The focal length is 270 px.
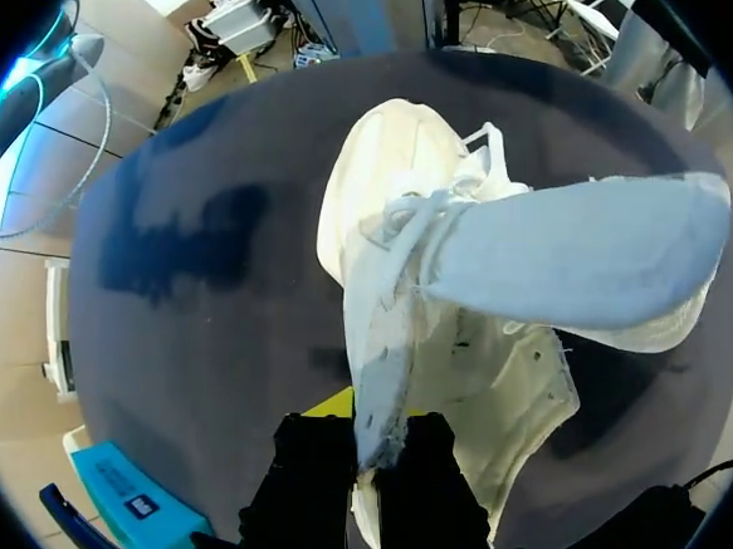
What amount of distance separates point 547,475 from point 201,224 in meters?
0.44

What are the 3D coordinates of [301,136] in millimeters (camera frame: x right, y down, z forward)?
(-65, -139, 235)

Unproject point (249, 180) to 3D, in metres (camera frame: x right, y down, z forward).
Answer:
(-0.120, -0.098, 0.243)

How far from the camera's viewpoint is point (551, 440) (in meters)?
0.16

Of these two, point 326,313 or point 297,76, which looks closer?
point 326,313

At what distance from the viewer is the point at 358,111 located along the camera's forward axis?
22.4 cm

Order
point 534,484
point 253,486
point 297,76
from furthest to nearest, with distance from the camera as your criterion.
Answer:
1. point 297,76
2. point 253,486
3. point 534,484

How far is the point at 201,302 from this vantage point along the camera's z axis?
242 mm

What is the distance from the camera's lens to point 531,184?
18.4cm

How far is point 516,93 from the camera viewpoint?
0.19 metres

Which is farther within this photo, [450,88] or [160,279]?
[160,279]

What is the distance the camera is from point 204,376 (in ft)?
0.77

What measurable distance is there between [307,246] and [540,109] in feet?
0.88

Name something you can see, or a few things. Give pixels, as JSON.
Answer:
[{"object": "shoe", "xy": [405, 255]}]

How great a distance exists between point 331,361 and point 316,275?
71 mm

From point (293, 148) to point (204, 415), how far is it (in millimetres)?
305

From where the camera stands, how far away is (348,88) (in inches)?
9.08

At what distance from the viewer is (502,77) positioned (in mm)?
196
